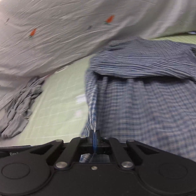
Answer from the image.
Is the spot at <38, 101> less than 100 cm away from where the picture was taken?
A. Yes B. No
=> A
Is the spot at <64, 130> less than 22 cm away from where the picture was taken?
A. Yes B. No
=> B
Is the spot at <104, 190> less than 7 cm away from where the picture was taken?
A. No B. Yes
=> B
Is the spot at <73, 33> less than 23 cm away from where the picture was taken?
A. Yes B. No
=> B
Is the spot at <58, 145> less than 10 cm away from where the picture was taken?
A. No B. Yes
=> B
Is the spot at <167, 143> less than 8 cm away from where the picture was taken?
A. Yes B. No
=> B
